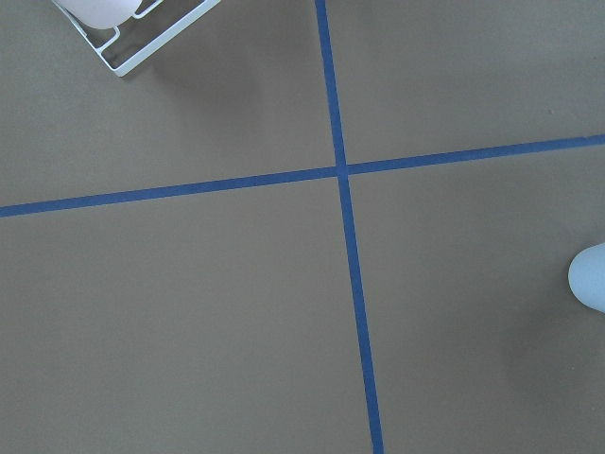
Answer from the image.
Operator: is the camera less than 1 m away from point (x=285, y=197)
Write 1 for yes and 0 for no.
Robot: 1
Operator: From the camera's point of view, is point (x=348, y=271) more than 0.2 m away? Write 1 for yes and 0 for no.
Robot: 1
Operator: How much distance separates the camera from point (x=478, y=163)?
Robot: 0.415 m
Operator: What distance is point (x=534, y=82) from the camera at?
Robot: 0.421 m
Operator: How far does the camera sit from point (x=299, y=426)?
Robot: 0.399 m
